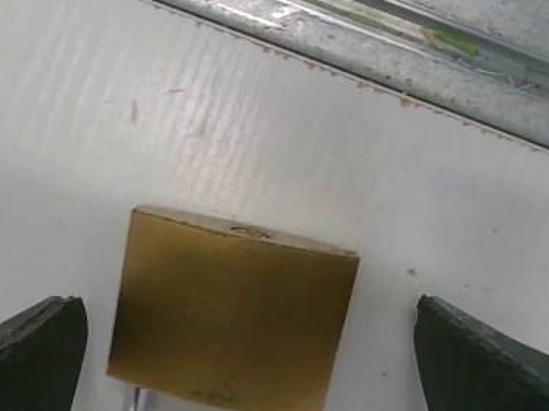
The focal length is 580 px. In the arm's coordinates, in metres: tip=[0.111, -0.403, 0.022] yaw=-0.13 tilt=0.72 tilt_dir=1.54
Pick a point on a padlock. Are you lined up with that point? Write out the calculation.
Padlock: pixel (232, 310)
Going straight down, the gripper lands at: (247, 312)
Gap right in the image ≈ -0.002 m
Gap up in the image ≈ 0.003 m
Image right, in the arm's axes = (cos(yaw), sin(yaw)) = (cos(-0.13), sin(-0.13)) = (0.992, -0.130)
Image up, in the arm's axes = (-sin(yaw), cos(yaw)) = (0.130, 0.992)
Move = gap right * image right + gap up * image up = -0.002 * (0.992, -0.130) + 0.003 * (0.130, 0.992) = (-0.002, 0.003) m
New position = tip + move = (0.111, -0.403) + (-0.002, 0.003) = (0.109, -0.400) m
Distance to move = sqrt((-0.002)^2 + 0.003^2) = 0.004 m
Lined up (within 0.02 m)? 0.004 < 0.02, so yes
